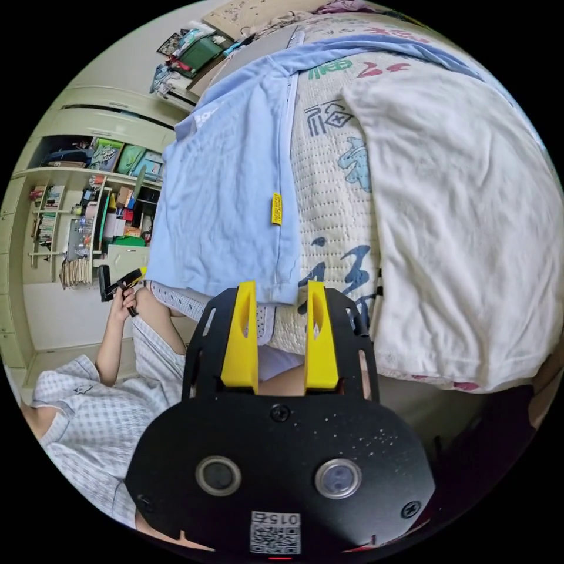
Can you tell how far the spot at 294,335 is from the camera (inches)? About 9.9 in
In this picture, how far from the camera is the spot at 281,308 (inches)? About 10.2 in
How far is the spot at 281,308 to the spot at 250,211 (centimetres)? About 17.1 cm
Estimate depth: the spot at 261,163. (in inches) About 9.7 in
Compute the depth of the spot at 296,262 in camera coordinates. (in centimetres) About 23.8 cm
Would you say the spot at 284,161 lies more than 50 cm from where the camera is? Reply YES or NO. NO
